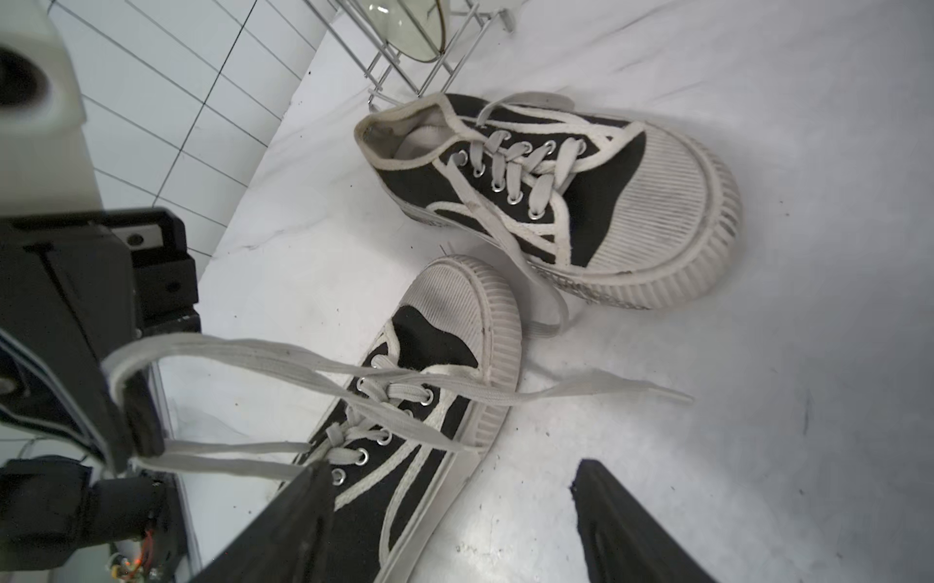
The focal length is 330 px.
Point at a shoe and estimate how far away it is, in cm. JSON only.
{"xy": [614, 201], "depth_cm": 16.2}
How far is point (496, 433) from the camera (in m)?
0.191
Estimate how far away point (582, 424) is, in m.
0.175
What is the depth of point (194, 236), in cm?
59.0
